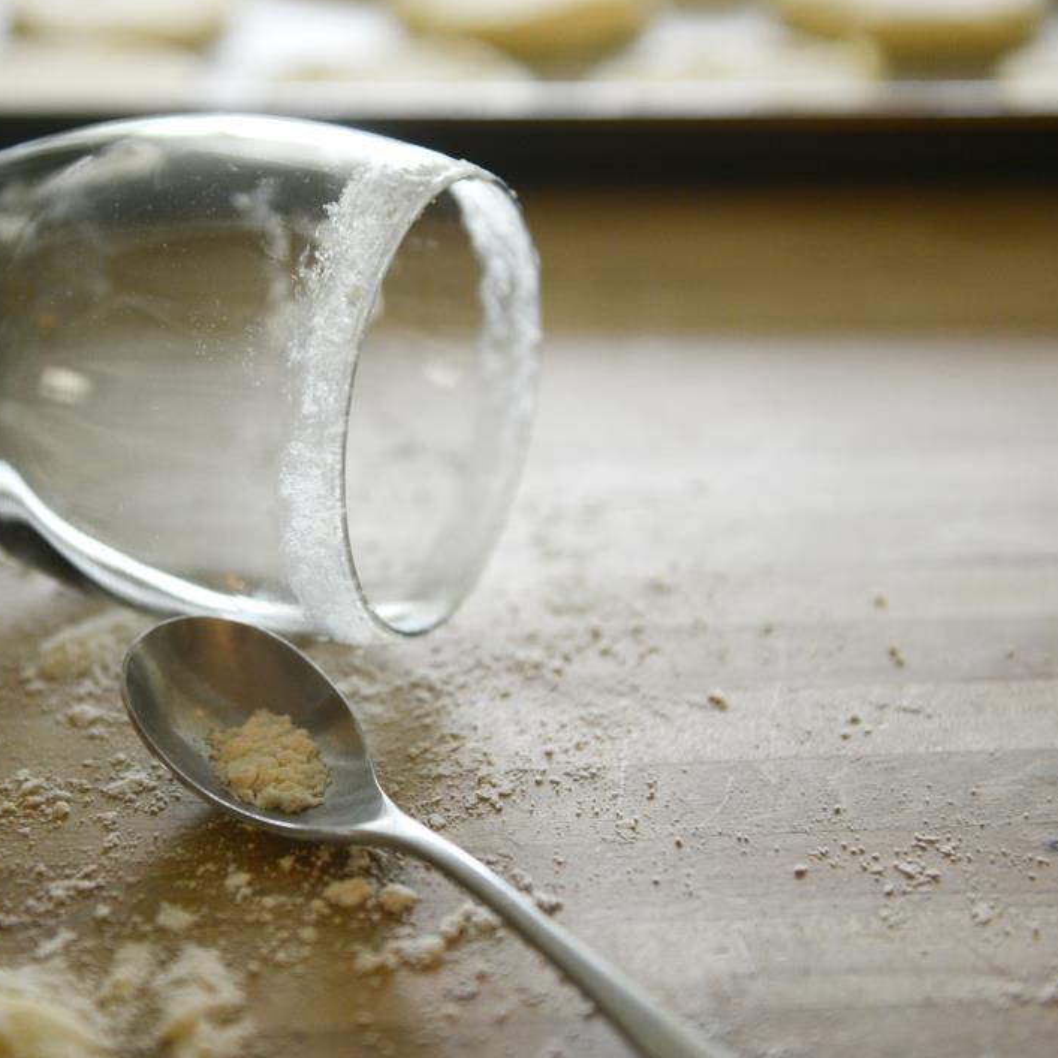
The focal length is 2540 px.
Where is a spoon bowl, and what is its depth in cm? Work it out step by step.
Location: (226, 698)
Opposite edges: (138, 639), (388, 816)
Size in pixels = sqrt((388 - 138)^2 + (816 - 639)^2) = 306 px
Physical size: about 4.5 cm
Distance from the camera = focal length * physical size / size in pixels = 2540 * 4.5 / 306 = 37.4 cm
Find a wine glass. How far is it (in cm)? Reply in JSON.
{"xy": [83, 346], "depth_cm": 36.7}
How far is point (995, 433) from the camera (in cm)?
45.8
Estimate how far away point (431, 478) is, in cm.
43.4
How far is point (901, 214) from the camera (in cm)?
53.5
